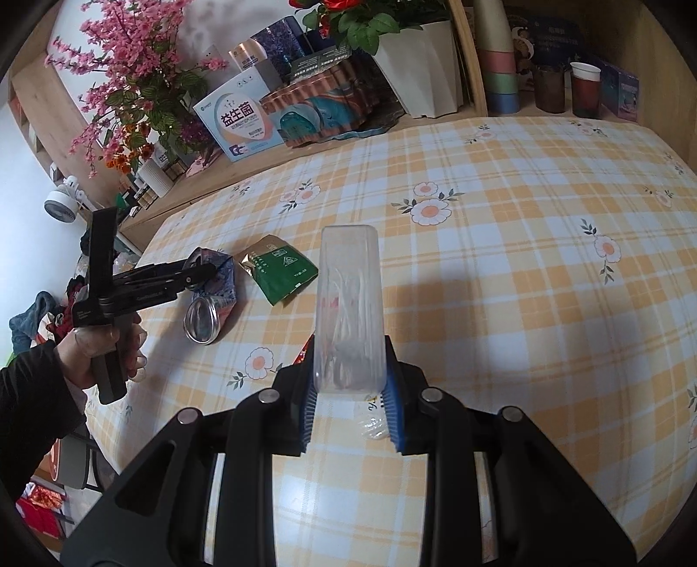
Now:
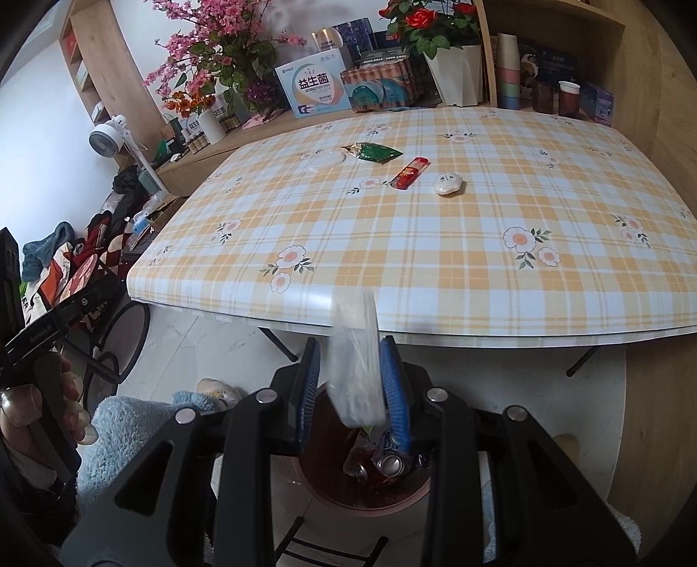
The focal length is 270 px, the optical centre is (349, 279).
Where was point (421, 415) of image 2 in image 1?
on the gripper
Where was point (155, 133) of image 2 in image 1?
[113, 184]
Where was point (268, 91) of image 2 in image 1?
[202, 130]
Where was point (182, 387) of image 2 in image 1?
hidden
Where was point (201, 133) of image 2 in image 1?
[147, 187]
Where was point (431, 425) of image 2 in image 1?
on the gripper
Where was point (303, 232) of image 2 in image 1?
hidden
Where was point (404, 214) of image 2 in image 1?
[299, 471]
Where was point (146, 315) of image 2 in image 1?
hidden
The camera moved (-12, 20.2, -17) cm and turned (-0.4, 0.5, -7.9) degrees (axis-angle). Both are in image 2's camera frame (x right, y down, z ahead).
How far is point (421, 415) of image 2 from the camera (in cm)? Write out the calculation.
Same point in image 1: it moves with the camera, so can't triangulate
Estimated depth: about 7.1 cm
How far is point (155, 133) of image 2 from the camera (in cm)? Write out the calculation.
Same point in image 1: (113, 184)
Lens distortion: too large to triangulate
Estimated depth: about 145.3 cm
